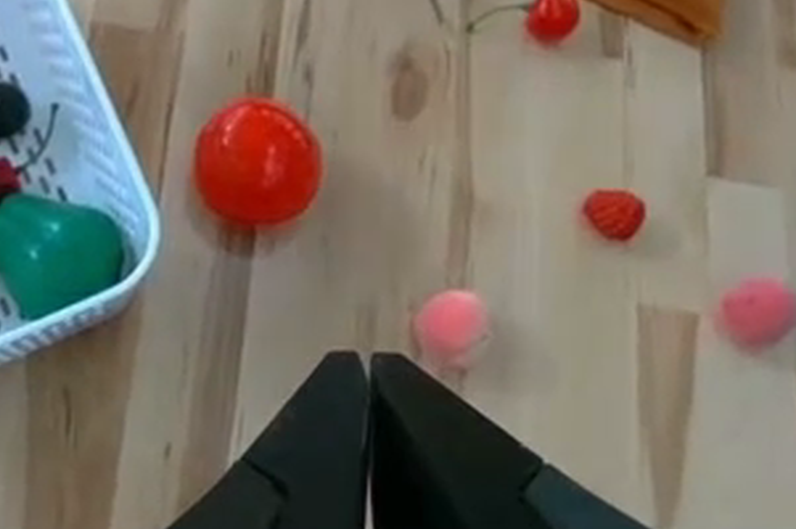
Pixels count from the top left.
Looking through the camera, which side of the pink ball seen at (762, 305) does the green pear seen at (51, 242) not sit on, right or left?
Answer: Right.
If fog creeps into the image from the top edge, which of the pink ball seen at (762, 305) or the red ball seen at (257, 146) is swallowed first?
Answer: The red ball.
Pulling a string tight with the red ball seen at (257, 146) as the anchor and the green pear seen at (51, 242) as the far end, which way does it stretch in the image, right or left?
Answer: Left.
The arm sets a ruler down so it separates the red ball seen at (257, 146) from the pink ball seen at (762, 305). Which side of the ruler is the red ball seen at (257, 146) on in the image, left or right?
Answer: Left.
